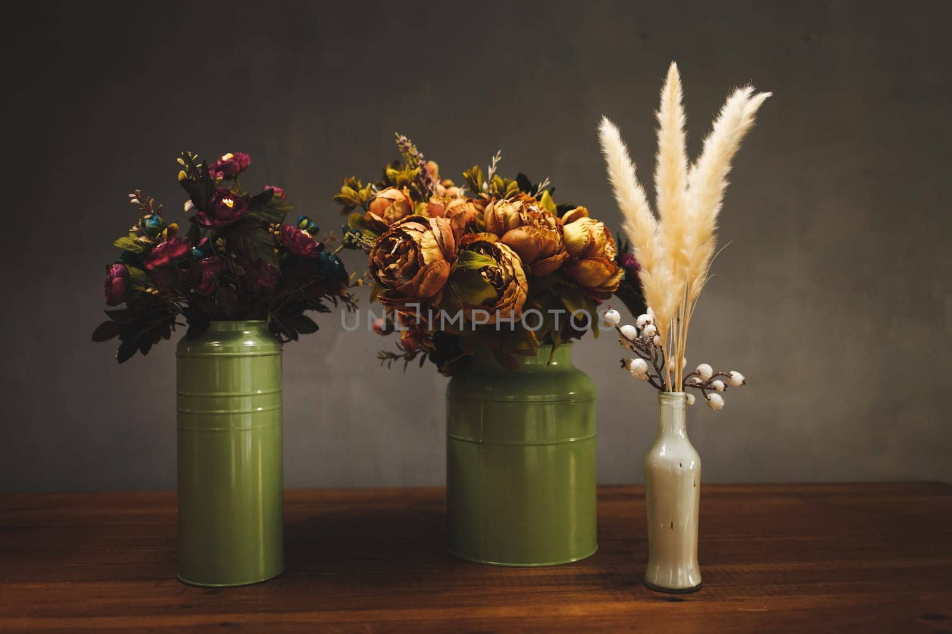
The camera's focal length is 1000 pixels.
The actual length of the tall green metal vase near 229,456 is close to 26.5 cm.
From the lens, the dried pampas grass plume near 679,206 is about 97.7 cm away.
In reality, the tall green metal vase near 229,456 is 10.4 cm wide.
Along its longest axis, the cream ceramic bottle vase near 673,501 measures 19.5 cm.
